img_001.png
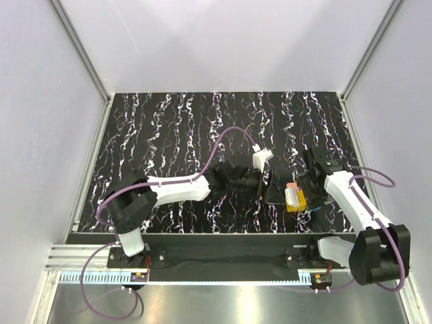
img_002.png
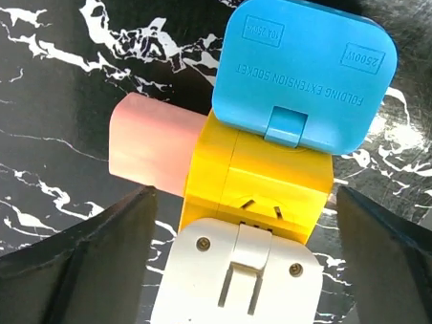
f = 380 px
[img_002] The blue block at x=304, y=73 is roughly 6.4 centimetres across.
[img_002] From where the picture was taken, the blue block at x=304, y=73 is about 14.2 centimetres away.
